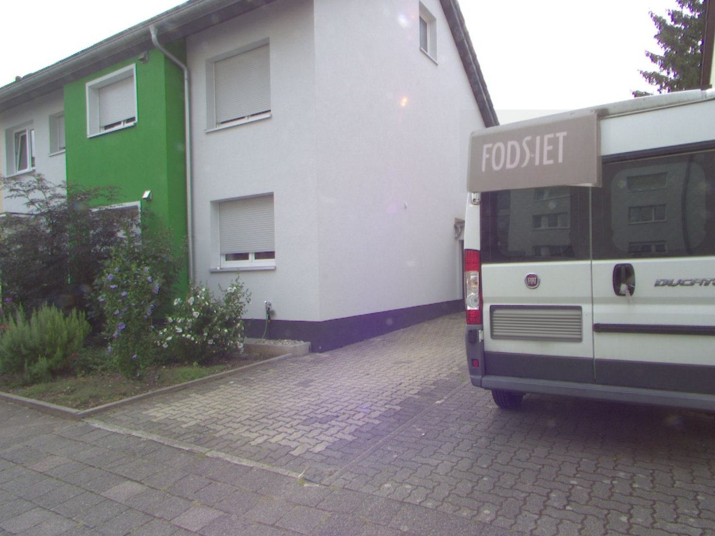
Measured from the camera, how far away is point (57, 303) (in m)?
8.32

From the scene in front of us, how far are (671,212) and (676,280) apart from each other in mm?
444

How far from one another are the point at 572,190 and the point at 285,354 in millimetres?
5323

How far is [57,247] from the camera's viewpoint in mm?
8139

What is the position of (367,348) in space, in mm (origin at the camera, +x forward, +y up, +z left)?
(8397, -1371, -177)

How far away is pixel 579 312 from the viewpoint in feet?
11.4

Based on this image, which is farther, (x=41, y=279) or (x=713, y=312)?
(x=41, y=279)

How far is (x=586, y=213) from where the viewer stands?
3491 mm

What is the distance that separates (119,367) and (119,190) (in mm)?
4764

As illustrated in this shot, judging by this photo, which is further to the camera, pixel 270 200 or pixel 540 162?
pixel 270 200

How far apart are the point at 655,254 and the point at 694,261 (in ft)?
0.76

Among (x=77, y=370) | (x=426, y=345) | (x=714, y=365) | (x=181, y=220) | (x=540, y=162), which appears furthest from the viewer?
(x=181, y=220)

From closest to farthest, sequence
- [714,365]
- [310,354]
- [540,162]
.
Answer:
[714,365], [540,162], [310,354]

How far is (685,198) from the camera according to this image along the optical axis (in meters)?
3.12

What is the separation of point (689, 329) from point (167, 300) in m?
7.19

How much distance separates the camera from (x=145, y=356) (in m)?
6.48

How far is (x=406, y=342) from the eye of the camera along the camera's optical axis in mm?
8935

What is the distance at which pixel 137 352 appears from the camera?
632 centimetres

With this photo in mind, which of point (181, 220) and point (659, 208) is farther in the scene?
point (181, 220)

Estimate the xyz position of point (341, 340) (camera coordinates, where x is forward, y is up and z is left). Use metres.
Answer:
(8.52, -1.26, 0.29)

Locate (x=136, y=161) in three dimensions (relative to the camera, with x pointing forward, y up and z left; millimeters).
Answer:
(9880, 2074, 4485)

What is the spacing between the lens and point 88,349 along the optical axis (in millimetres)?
7986

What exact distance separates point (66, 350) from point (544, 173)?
678 cm
